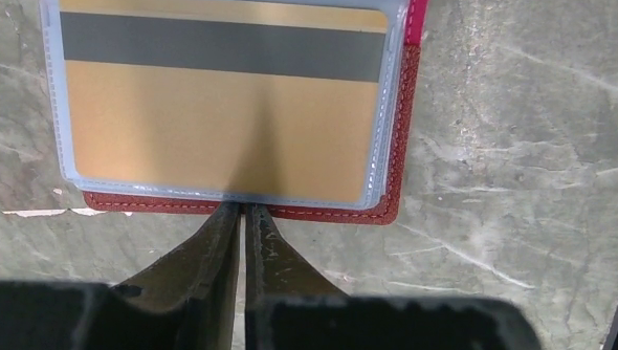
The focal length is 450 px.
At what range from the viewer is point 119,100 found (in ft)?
0.412

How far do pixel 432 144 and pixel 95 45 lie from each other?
0.336ft

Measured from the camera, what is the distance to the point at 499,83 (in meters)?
0.133

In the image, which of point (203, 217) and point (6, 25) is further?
point (203, 217)

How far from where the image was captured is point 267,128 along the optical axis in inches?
5.09

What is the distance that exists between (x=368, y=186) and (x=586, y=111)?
6.5 centimetres

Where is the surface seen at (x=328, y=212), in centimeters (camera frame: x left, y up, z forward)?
(-0.6, -1.2, 15.0)

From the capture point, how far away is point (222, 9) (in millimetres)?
114

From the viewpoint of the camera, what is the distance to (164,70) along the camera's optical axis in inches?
4.76

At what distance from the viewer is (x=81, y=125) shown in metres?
0.130

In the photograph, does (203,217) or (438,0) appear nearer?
(438,0)

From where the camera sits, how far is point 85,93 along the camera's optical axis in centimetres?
12.5

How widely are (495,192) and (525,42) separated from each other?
0.047 metres

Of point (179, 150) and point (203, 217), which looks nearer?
point (179, 150)

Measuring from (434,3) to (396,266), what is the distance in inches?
3.51

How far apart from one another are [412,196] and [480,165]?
0.023 meters

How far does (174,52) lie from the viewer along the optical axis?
0.119m

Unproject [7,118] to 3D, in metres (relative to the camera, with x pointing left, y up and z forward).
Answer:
(0.098, 0.018, 0.137)

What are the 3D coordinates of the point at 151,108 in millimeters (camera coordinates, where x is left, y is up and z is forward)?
(46, 19, 126)

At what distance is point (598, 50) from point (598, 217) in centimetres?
5.6

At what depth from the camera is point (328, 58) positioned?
0.121 meters
